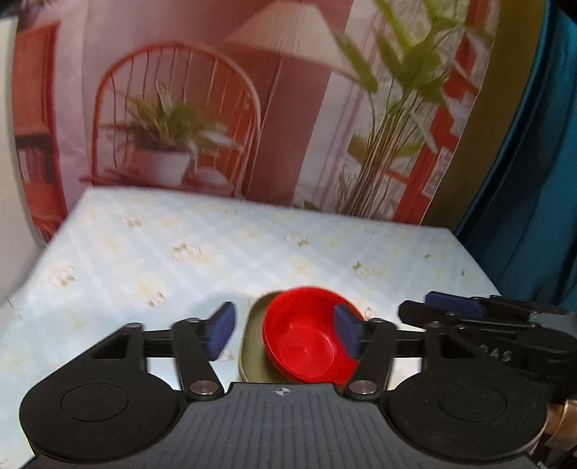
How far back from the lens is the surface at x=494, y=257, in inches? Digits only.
22.9
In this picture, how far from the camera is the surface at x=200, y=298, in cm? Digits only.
35.1
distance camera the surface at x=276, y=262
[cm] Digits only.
44.7
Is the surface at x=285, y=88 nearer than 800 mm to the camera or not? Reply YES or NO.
YES
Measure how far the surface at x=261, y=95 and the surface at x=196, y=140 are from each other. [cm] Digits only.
17.6
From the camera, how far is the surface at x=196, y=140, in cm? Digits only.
55.4
